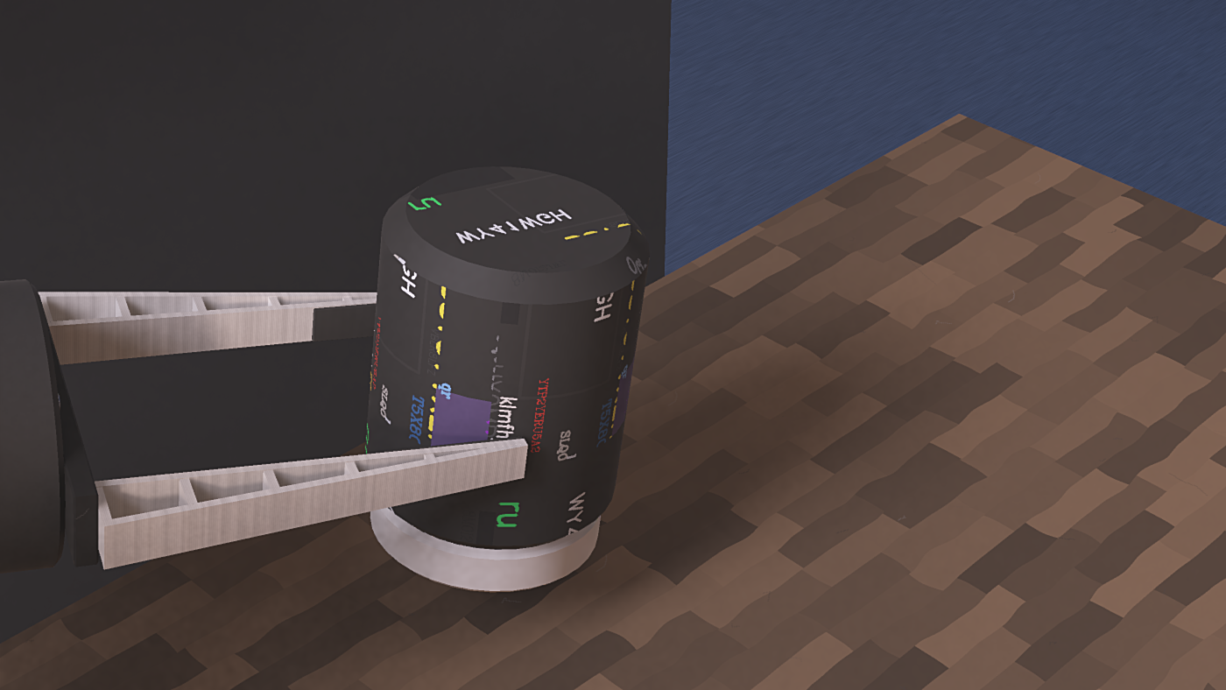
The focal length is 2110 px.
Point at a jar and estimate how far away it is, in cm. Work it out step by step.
Pixel: (505, 358)
Edges: (489, 591), (521, 168)
Size in the image = √((521 - 489)² + (591 - 168)²) = 424 px
True size ≈ 12.0 cm
Distance = focal length × true size / size in the image = 2110 × 12.0 / 424 = 59.7 cm
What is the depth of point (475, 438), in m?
0.567
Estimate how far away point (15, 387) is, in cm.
51.6
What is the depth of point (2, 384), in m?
0.515
